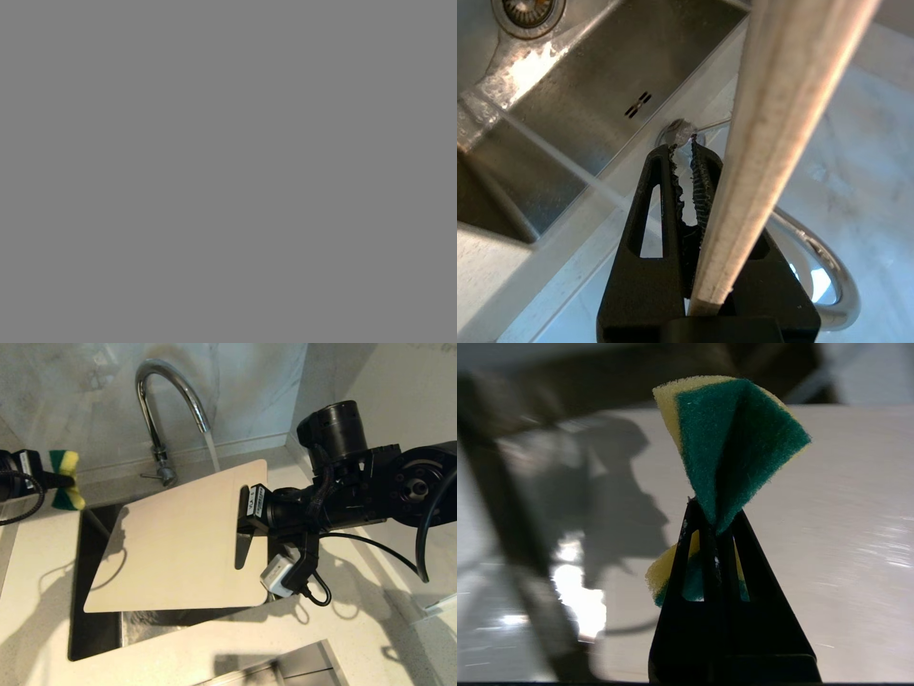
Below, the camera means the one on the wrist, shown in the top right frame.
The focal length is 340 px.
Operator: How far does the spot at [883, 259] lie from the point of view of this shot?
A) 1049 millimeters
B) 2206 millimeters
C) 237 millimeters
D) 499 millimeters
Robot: D
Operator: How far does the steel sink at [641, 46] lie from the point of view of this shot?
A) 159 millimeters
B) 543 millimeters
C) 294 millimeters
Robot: B
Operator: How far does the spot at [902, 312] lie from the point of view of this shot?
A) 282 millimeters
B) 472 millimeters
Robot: B
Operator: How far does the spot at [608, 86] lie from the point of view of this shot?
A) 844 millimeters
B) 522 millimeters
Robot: B
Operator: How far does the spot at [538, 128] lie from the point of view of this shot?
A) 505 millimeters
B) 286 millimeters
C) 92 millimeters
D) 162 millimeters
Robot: A
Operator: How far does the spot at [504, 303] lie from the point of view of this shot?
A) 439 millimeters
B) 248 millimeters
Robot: A
